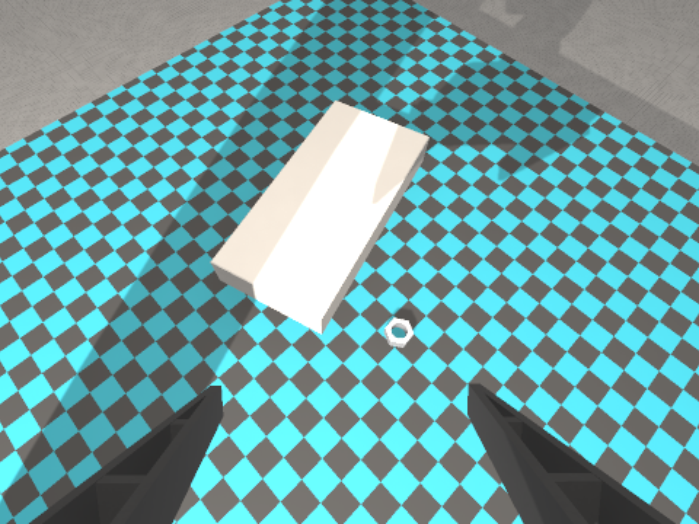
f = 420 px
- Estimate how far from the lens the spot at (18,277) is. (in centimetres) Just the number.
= 29.0
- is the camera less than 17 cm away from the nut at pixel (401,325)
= no
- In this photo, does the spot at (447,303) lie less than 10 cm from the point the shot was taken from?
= no
